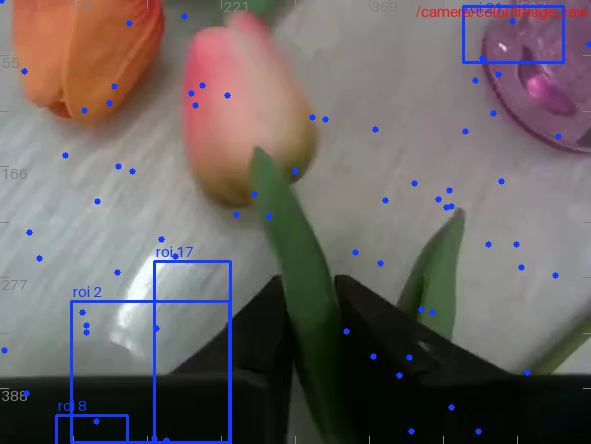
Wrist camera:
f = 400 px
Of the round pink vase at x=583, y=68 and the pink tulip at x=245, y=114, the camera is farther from the round pink vase.
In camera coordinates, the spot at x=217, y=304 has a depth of 10.4 cm.
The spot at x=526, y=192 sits 12.8 cm from the camera.
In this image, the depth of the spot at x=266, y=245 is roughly 11.0 cm.
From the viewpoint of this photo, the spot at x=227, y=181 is 9.3 cm away.
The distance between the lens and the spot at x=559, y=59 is 11.6 cm.
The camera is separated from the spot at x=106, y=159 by 10.8 cm.
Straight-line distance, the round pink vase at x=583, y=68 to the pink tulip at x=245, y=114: 9.5 cm.
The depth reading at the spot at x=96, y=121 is 10.6 cm.
